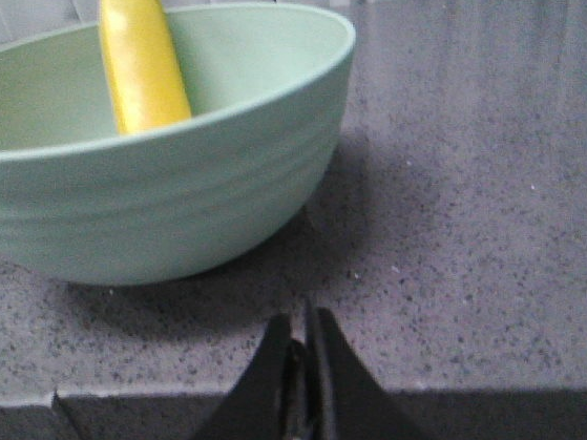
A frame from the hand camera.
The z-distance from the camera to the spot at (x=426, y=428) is 19.0 centimetres.
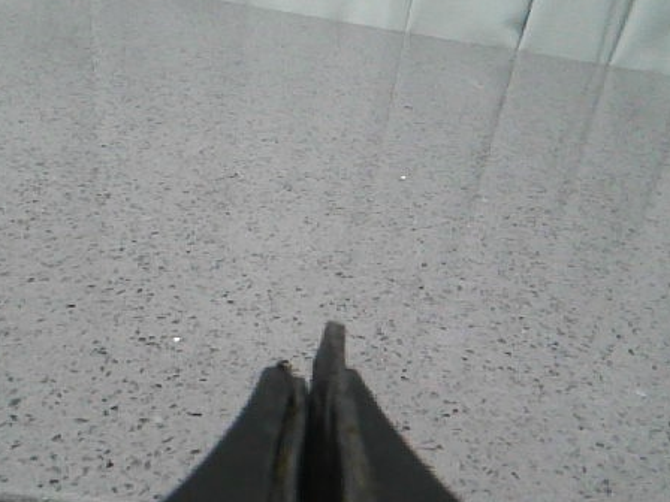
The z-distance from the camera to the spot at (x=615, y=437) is 23.3 centimetres.
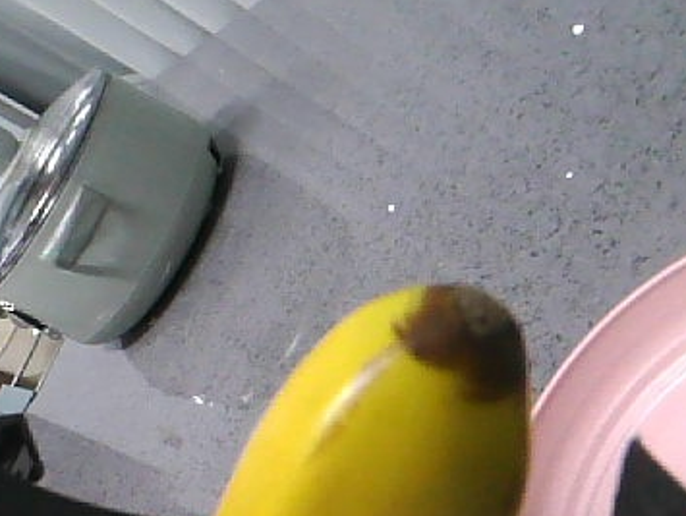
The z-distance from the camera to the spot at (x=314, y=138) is 74.9 centimetres.
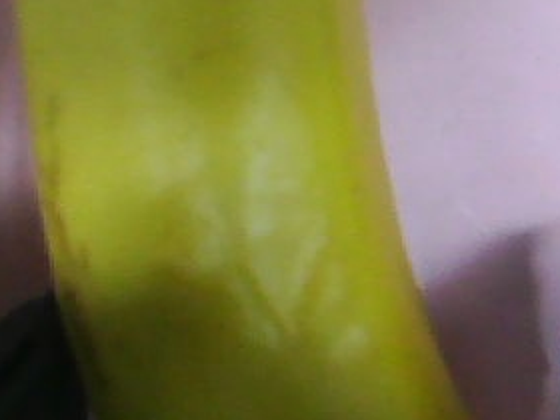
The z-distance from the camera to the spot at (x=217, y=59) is 9.4 centimetres.
